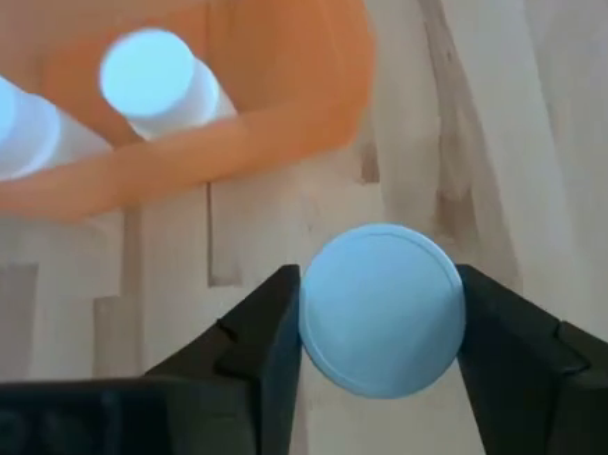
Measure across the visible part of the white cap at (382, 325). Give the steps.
Physical size ≈ 3.6 cm
Opposite edges: (382, 224), (382, 397)
Size in pixels = 397 - 224 = 173 px
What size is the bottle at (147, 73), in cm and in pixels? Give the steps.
Physical size ≈ 4.2 cm
Opposite edges: (117, 41), (196, 125)
Size in pixels = √((196 - 117)² + (125 - 41)²) = 115 px
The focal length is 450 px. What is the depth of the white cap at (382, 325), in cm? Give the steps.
Distance from the camera = focal length × physical size / size in pixels = 450 × 3.6 / 173 = 9.4 cm
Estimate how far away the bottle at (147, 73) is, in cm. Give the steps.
Distance from the camera = focal length × physical size / size in pixels = 450 × 4.2 / 115 = 16.4 cm
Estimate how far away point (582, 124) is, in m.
0.227
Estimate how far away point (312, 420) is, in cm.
20.1
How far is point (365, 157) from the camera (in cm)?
22.9
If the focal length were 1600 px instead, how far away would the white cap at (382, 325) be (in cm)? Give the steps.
Distance from the camera = focal length × physical size / size in pixels = 1600 × 3.6 / 173 = 33.3 cm
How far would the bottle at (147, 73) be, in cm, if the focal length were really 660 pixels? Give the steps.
Distance from the camera = focal length × physical size / size in pixels = 660 × 4.2 / 115 = 24.1 cm
